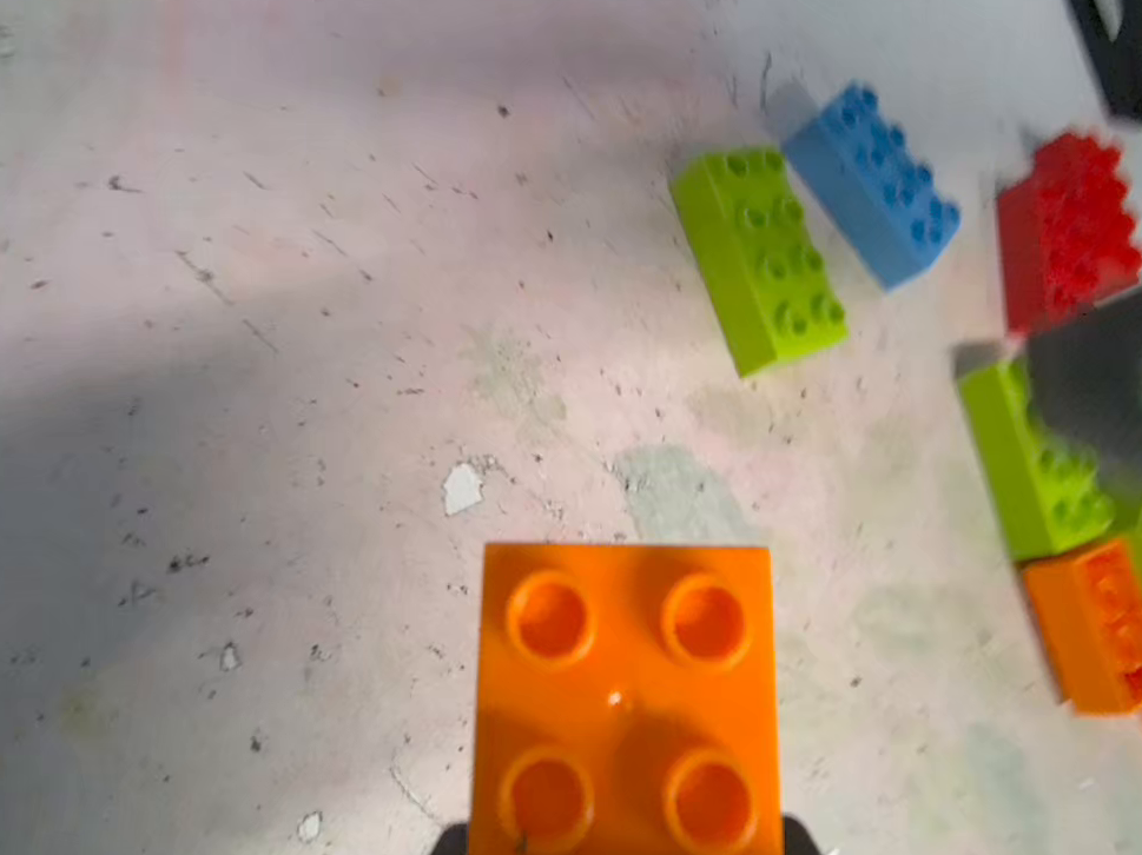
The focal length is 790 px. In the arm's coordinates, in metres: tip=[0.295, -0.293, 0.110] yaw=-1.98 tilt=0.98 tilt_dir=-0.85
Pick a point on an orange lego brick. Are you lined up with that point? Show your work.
Orange lego brick: pixel (622, 726)
Where the gripper would land, going straight down: (621, 829)
Offset right in the image: about -0.010 m
Offset up in the image: about 0.011 m
Image right, in the arm's axes = (cos(yaw), sin(yaw)) = (cos(-1.98), sin(-1.98)) = (-0.398, -0.917)
Image up, in the arm's axes = (-sin(yaw), cos(yaw)) = (0.917, -0.398)
Move = offset right * image right + offset up * image up = -0.010 * (-0.398, -0.917) + 0.011 * (0.917, -0.398) = (0.014, 0.005) m
Goal = tip + move = (0.295, -0.293) + (0.014, 0.005) = (0.309, -0.288) m
Length of the move = sqrt(0.014^2 + 0.005^2) = 0.015 m
Lined up (within 0.02 m)? 0.015 < 0.02, so yes
